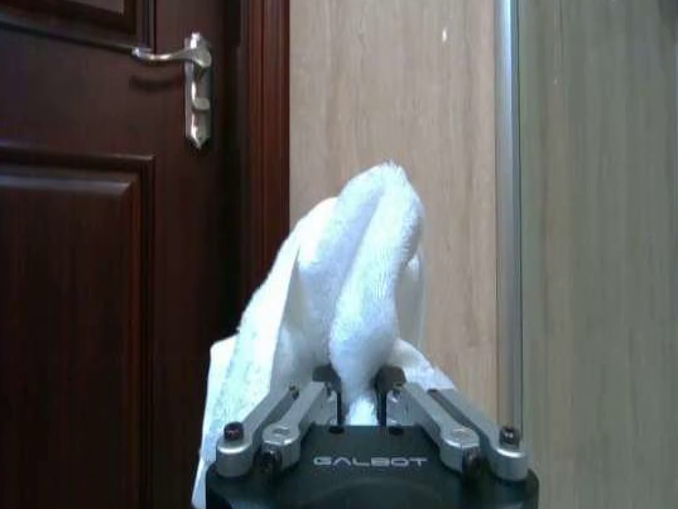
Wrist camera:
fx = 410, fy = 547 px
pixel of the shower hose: Shower hose not found.
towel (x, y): [344, 289]
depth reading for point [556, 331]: 971 mm.
